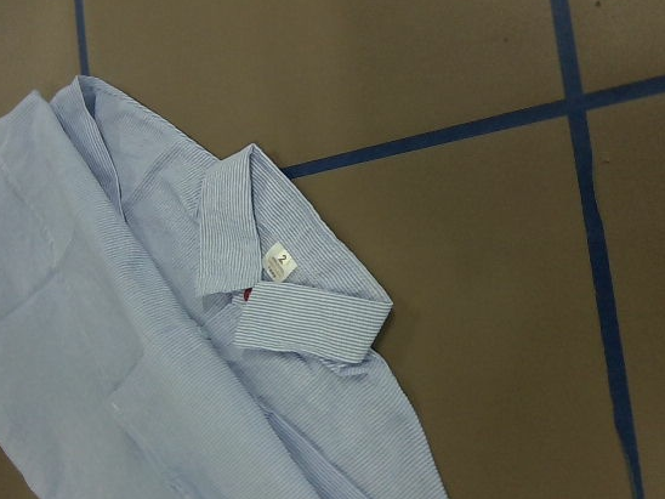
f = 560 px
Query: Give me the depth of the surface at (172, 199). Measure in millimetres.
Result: It's 454 mm away.
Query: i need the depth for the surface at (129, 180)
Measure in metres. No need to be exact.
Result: About 0.47 m from the camera.
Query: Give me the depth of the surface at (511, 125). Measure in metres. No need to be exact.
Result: Roughly 0.36 m from the viewpoint.
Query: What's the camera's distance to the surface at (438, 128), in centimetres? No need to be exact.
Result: The depth is 38 cm.
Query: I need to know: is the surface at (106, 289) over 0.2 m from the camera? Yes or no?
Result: Yes.
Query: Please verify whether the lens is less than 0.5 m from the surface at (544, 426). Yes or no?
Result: Yes.
